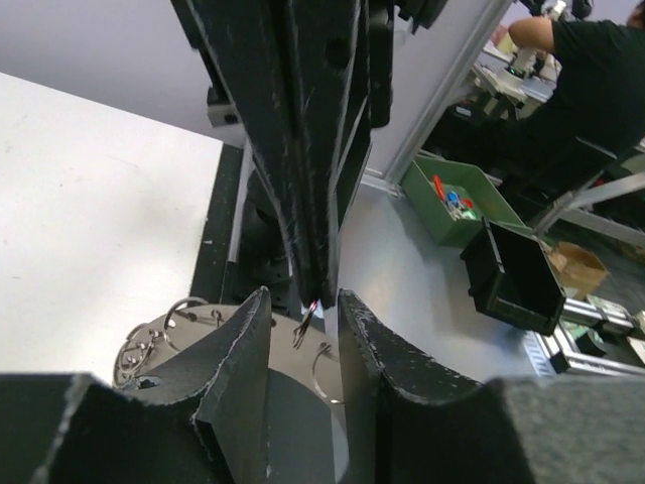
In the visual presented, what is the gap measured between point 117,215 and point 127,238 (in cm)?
4.2

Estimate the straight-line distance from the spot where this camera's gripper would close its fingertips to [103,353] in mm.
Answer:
335

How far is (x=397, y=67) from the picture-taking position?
0.743 meters

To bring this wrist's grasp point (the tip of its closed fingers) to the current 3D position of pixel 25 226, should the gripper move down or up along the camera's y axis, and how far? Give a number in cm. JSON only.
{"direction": "up", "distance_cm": 3.7}

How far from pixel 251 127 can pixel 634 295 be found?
3866mm

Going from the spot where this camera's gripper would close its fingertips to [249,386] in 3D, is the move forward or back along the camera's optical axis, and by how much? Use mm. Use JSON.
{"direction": "back", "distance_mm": 56}

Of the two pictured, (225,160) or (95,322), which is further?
(225,160)

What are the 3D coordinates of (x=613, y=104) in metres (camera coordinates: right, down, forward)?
(1.031, -0.488, 1.568)

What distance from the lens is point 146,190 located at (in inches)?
23.45

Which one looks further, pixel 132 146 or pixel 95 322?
pixel 132 146

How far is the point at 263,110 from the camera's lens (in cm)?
13.4

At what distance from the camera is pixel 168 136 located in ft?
2.325

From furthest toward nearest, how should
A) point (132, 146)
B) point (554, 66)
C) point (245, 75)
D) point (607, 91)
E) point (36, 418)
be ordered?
point (554, 66), point (607, 91), point (132, 146), point (245, 75), point (36, 418)

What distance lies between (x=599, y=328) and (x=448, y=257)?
1.039ft

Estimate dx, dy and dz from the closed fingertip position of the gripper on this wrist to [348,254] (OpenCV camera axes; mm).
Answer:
(44, -1, 523)

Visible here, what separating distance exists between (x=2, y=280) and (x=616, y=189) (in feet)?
11.201

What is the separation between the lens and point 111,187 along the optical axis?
0.574 metres

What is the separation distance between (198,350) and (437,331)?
1.887 feet

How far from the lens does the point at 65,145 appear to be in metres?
0.593

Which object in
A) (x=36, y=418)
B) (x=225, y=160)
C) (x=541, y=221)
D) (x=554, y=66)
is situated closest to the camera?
(x=36, y=418)

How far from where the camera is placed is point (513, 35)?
1800 mm

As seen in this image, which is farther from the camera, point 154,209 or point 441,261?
point 441,261

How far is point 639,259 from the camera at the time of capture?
375.8 cm

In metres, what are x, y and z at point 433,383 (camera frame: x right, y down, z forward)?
(0.019, 0.024, 0.073)

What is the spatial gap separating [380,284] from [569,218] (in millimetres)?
2931

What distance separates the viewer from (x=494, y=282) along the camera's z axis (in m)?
0.660

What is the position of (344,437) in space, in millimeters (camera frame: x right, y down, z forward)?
(21, 196, 436)
